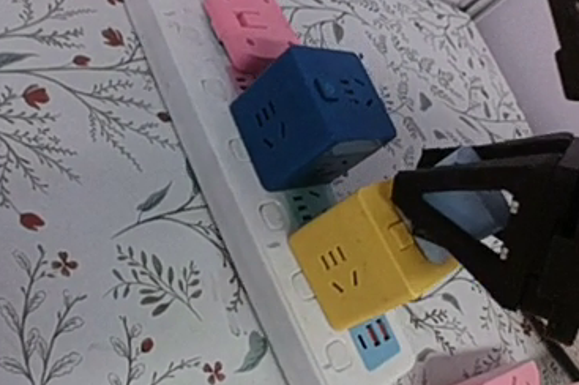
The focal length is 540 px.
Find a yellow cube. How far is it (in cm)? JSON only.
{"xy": [360, 257], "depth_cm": 26.9}
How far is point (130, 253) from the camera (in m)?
0.265
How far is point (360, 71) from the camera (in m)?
0.304
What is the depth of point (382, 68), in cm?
50.7
